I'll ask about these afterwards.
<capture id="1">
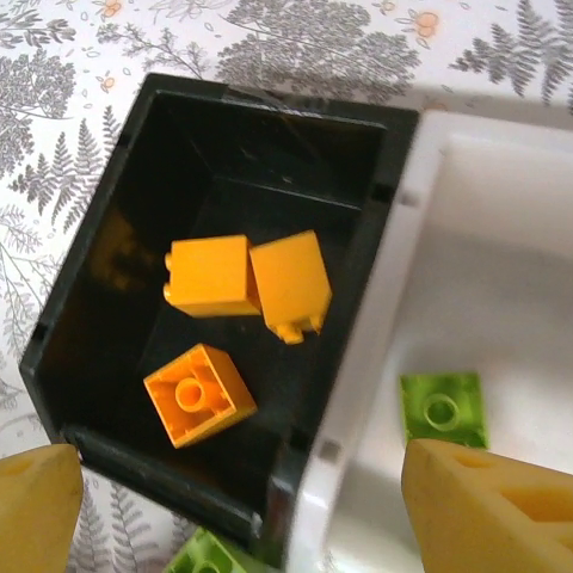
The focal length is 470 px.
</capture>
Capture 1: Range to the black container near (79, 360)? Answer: 209 millimetres.
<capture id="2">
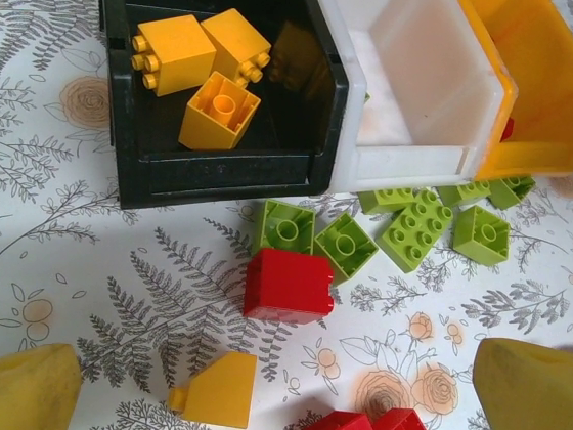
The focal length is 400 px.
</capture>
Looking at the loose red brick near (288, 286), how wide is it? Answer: 46 millimetres.
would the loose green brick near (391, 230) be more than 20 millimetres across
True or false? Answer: True.
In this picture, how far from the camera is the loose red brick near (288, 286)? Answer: 207 millimetres.
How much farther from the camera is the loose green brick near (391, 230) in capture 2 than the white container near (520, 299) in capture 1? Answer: 59 millimetres.
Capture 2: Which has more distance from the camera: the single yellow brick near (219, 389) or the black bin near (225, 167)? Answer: The black bin.
